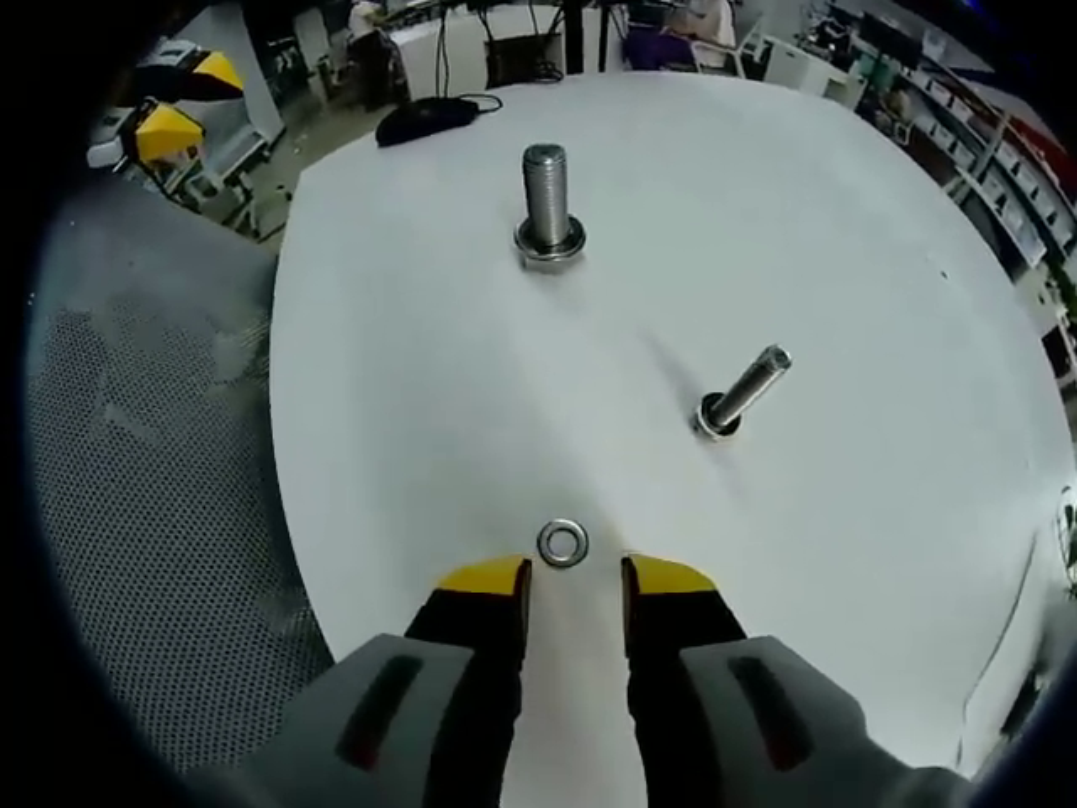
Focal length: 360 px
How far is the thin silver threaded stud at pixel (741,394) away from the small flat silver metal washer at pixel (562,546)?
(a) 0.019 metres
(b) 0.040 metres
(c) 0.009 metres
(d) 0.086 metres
d
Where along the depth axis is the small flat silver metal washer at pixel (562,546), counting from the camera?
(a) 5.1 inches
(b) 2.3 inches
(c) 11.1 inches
a
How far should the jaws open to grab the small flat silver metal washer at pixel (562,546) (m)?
0.019 metres
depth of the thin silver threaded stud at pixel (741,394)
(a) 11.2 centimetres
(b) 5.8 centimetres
a
